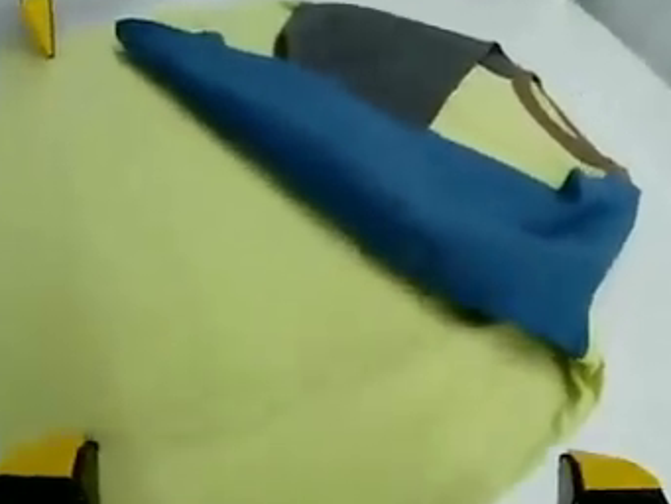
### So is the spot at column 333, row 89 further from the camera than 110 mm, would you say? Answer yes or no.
Yes.

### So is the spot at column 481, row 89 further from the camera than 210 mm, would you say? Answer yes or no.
Yes.

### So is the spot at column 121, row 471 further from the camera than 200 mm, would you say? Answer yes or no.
No.

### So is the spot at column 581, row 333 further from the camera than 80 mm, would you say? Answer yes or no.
Yes.

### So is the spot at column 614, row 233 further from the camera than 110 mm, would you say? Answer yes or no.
Yes.

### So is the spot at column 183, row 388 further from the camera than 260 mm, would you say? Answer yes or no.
No.

